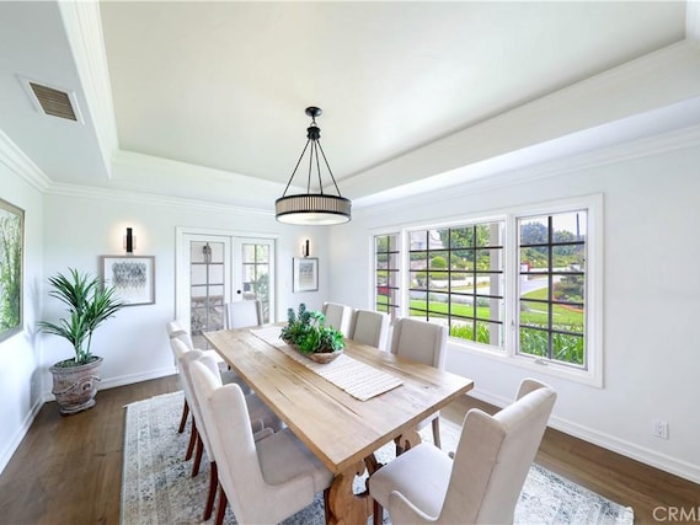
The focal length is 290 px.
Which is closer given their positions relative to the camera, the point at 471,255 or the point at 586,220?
the point at 586,220

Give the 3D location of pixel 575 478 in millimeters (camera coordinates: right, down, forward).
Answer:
(1522, 1475, 2101)

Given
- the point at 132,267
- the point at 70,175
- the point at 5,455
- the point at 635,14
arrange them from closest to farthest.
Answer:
the point at 635,14 → the point at 5,455 → the point at 70,175 → the point at 132,267

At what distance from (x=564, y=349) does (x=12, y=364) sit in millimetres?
4767

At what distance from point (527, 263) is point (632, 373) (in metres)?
1.13

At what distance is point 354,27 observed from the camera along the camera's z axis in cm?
153

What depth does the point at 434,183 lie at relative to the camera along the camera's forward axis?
328 centimetres

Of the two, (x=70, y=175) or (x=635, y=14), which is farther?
(x=70, y=175)

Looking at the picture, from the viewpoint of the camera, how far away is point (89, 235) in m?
3.22

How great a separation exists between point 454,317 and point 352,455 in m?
2.86

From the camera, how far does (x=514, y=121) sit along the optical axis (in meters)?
2.40

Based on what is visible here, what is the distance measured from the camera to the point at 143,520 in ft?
5.27

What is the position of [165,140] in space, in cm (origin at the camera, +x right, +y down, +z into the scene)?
(-180, -118, 275)

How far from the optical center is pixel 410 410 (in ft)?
4.80

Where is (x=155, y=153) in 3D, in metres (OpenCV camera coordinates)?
(-2.10, -1.18, 3.04)

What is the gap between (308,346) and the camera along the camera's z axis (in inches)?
82.2

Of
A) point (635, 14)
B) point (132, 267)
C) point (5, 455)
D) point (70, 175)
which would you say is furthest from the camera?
point (132, 267)

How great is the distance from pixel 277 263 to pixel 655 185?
4.30 metres

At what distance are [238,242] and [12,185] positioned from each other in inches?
94.1

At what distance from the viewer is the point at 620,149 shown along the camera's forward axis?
7.87 feet

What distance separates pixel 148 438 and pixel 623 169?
4.40 m

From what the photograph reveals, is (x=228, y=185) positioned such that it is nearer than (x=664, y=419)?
No

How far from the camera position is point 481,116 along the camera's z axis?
2.48 meters
